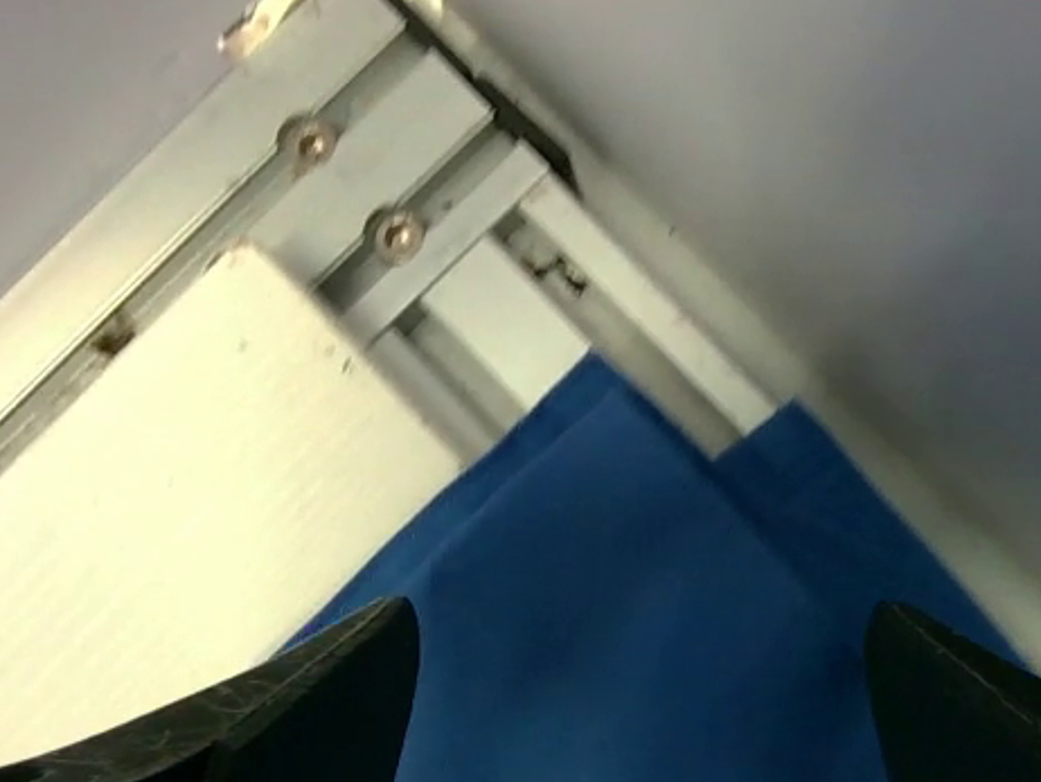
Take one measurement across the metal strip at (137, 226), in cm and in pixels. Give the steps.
True span ≈ 1.8 cm
Endpoints: (108, 196), (165, 254)
Span in pixels = √((165 − 108)² + (254 − 196)²) = 81 px
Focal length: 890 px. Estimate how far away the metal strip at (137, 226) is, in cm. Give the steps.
Depth = focal length × true span / span in pixels = 890 × 1.8 / 81 = 19.8 cm
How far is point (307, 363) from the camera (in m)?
0.18
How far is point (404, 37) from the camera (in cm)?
20.0
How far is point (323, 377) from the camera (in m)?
0.18
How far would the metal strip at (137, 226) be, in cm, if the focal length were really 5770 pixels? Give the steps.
Depth = focal length × true span / span in pixels = 5770 × 1.8 / 81 = 128.2 cm
